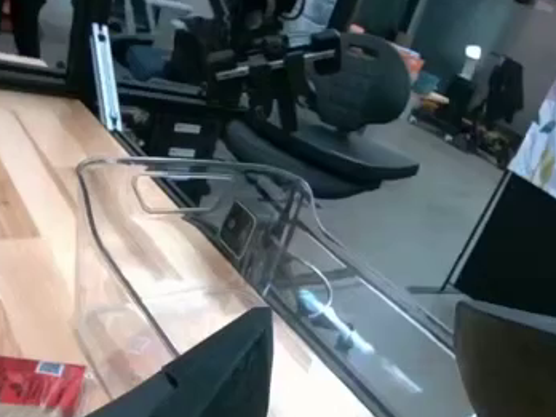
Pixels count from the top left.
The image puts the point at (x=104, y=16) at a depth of 767 mm.
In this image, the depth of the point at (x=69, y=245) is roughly 458 mm.
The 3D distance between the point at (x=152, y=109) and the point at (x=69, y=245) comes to 473 mm.
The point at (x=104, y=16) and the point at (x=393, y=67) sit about 977 mm from each other.
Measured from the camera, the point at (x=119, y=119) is 766 mm away.
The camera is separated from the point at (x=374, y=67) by 1542 mm.
